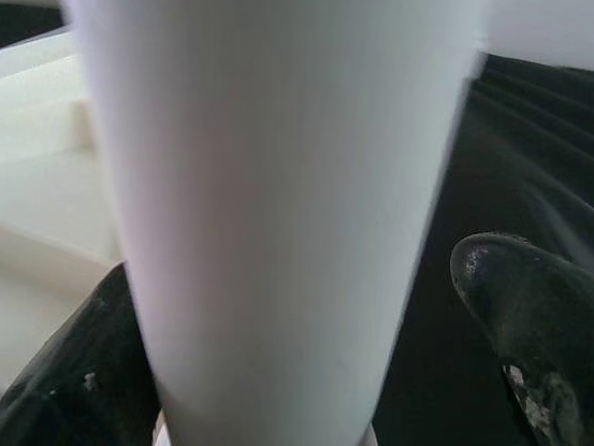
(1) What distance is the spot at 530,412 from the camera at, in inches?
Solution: about 2.8 in
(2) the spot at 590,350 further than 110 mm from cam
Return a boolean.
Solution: false
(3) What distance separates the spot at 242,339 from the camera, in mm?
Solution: about 58 mm
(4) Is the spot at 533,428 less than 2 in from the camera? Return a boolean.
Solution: false
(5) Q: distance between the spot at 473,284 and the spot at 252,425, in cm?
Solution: about 5.2 cm
